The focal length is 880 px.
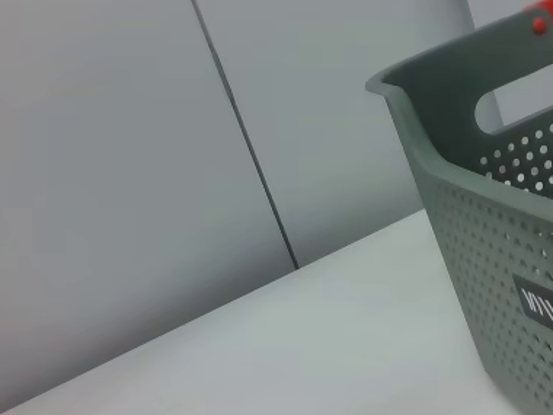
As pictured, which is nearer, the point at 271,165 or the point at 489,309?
the point at 489,309

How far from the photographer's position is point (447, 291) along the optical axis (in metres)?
0.682

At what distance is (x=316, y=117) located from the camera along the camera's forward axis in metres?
0.877

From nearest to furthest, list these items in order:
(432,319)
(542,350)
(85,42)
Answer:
1. (542,350)
2. (432,319)
3. (85,42)

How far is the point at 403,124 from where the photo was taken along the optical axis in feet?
1.448

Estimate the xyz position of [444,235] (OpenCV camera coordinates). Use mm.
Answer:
(92, 15, 478)

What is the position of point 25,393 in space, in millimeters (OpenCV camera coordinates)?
(-240, 178, 865)

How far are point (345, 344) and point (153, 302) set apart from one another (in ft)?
0.899

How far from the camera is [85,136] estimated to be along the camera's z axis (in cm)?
82.9

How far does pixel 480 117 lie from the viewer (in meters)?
0.894

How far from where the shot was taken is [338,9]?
850 mm

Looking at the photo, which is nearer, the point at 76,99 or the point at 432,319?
the point at 432,319

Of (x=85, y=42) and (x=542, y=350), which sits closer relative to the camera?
(x=542, y=350)

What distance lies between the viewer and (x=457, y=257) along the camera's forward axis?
0.471m

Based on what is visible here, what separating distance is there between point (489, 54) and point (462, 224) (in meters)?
0.138

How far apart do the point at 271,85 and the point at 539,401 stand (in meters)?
0.491

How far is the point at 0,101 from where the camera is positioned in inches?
31.66

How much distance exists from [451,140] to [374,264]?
273mm

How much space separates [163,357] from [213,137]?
0.216 m

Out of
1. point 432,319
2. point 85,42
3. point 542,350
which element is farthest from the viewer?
point 85,42

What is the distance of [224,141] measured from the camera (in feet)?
2.832

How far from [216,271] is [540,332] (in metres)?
0.526

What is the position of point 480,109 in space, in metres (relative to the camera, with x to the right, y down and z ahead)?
(0.209, -0.100, 0.892)
